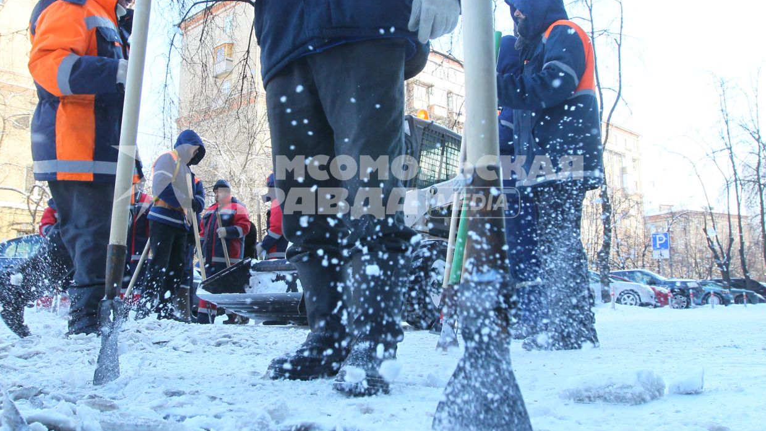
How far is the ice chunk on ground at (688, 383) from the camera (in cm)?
179.2
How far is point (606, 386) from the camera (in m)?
1.72
